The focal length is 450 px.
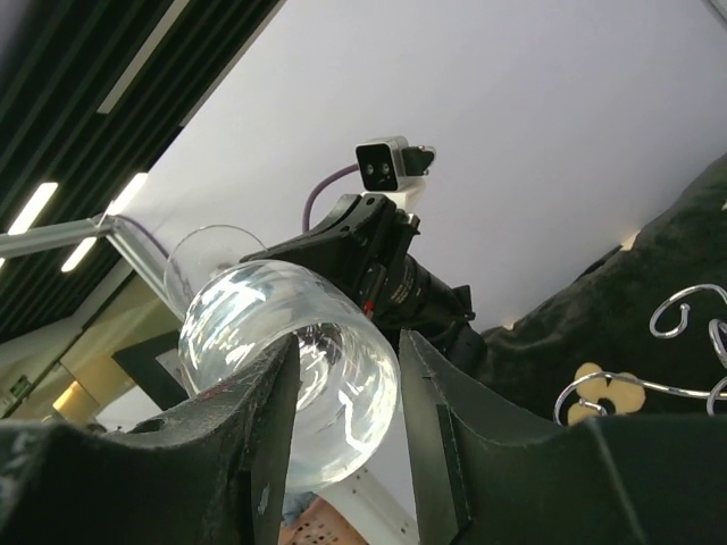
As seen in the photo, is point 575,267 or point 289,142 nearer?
point 575,267

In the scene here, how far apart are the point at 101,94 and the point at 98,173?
2.428 feet

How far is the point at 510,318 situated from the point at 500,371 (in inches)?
5.88

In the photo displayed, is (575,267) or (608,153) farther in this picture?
(575,267)

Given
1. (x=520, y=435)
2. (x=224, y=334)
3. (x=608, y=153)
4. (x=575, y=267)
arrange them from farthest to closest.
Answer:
1. (x=575, y=267)
2. (x=608, y=153)
3. (x=224, y=334)
4. (x=520, y=435)

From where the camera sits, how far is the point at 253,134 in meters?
0.822

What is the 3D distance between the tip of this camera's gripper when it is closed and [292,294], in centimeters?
4.2

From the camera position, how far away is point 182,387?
908 mm

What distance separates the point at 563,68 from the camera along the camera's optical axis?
0.671 metres

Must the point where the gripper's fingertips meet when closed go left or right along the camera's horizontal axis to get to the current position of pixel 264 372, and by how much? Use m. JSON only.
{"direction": "left", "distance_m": 0.019}

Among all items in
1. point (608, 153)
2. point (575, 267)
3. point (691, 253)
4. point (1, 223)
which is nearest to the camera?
point (691, 253)

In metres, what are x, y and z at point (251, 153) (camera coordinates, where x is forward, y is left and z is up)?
(0.834, 0.210, 0.230)

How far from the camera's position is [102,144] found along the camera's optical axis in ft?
8.668

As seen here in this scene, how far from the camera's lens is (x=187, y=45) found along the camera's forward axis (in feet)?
8.062

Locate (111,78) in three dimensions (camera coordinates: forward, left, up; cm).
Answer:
(223.0, 127.5, 100.0)

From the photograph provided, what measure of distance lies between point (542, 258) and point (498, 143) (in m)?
0.207

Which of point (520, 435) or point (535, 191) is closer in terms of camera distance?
point (520, 435)

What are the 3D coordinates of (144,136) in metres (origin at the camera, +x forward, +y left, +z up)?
(2.897, 1.434, 0.915)

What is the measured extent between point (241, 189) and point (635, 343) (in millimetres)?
700

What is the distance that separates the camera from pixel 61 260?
3422 millimetres

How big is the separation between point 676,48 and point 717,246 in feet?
1.017

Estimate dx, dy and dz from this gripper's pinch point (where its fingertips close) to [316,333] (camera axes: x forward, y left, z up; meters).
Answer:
(0.035, 0.016, -0.003)

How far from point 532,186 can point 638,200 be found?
0.163m

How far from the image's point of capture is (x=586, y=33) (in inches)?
25.65

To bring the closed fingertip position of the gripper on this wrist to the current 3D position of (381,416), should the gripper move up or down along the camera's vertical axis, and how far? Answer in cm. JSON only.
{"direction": "down", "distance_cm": 3.4}

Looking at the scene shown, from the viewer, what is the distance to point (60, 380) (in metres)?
4.350

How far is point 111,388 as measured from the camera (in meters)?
4.331
